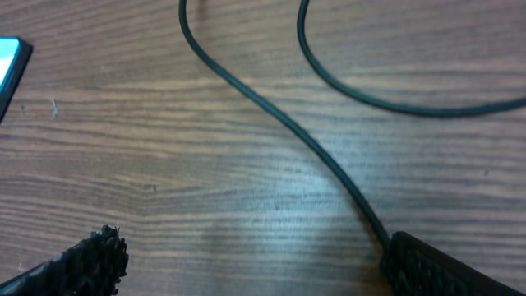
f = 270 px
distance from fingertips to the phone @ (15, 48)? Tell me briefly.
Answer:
Around 26.7 centimeters, I'd say.
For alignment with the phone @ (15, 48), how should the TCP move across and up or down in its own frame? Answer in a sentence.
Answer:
Move 20.6 centimeters left and 5.4 centimeters up.
